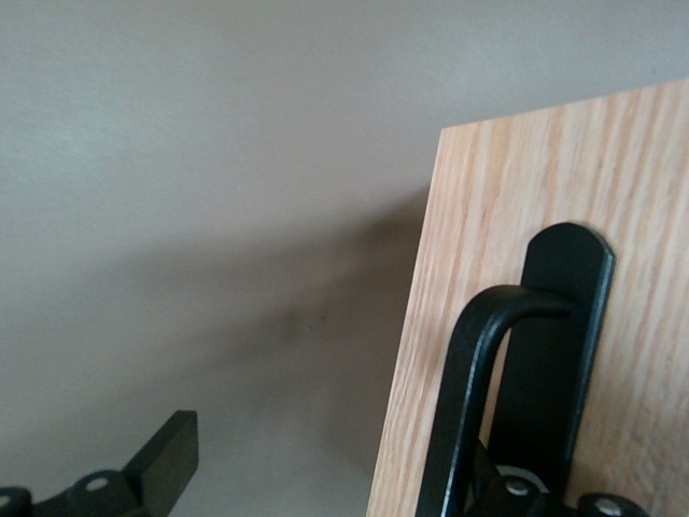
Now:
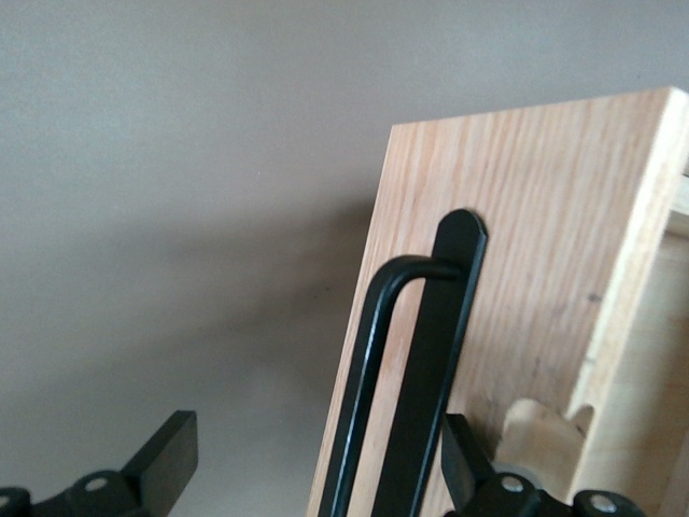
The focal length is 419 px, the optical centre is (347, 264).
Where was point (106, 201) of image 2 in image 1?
[58, 228]
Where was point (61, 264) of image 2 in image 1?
[6, 303]
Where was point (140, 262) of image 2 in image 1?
[102, 296]
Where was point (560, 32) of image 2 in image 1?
[568, 25]
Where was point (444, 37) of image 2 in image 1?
[441, 31]
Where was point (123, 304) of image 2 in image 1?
[83, 346]
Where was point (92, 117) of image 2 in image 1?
[37, 130]
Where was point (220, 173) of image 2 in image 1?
[193, 191]
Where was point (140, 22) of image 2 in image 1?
[92, 19]
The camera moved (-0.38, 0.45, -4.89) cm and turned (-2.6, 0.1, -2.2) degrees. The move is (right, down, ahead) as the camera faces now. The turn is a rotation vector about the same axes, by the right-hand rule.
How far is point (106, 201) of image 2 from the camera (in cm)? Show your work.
Match in image 1: (58, 228)
Lens distortion: small
Corrected for the turn = (58, 228) rotated by (2.6, -0.1, 2.2) degrees = (57, 198)
Disparity in x = 57 − 106 = -49 px
Pixels from centre = 57 − 347 = -290 px
Depth = (focal length × move right − pixels from centre × move ahead) ÷ disparity = (419 × (-0.38) − (-290) × (-4.89)) ÷ (-49) = (-159.22 − 1418.1) ÷ (-49) = -1577.32 ÷ (-49) = 32.2 cm
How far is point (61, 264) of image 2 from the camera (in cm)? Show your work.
Match in image 1: (6, 303)
Lens distortion: small
Corrected for the turn = (6, 303) rotated by (2.6, -0.1, 2.2) degrees = (5, 271)
Disparity in x = 5 − 61 = -56 px
Pixels from centre = 5 − 347 = -342 px
Depth = (focal length × move right − pixels from centre × move ahead) ÷ disparity = (419 × (-0.38) − (-342) × (-4.89)) ÷ (-56) = (-159.22 − 1672.38) ÷ (-56) = -1831.6 ÷ (-56) = 32.7 cm
